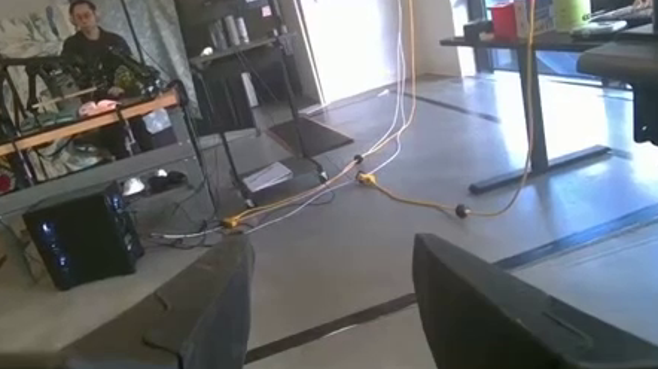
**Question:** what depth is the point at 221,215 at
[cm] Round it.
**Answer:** 294cm

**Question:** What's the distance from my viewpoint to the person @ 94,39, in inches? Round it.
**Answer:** 124in

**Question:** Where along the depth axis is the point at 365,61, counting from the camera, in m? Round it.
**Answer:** 5.19m

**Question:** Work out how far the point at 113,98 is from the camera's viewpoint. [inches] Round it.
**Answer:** 110in

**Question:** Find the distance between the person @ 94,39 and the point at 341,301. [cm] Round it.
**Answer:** 251cm

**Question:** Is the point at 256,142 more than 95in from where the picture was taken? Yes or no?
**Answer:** yes

